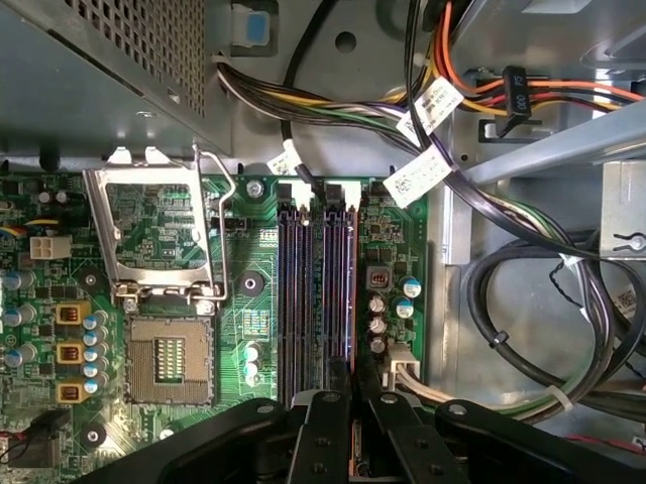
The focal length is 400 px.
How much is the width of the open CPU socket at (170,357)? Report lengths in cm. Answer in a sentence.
The open CPU socket at (170,357) is approximately 4.0 cm in width.
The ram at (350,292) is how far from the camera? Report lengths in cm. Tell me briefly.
The ram at (350,292) sits 17.2 cm from the camera.
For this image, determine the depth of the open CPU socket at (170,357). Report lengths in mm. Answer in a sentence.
The distance between the lens and the open CPU socket at (170,357) is 186 mm.
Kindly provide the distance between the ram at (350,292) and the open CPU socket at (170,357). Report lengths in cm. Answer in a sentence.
Measured in 3D, the distance from the ram at (350,292) to the open CPU socket at (170,357) is 9.1 cm.
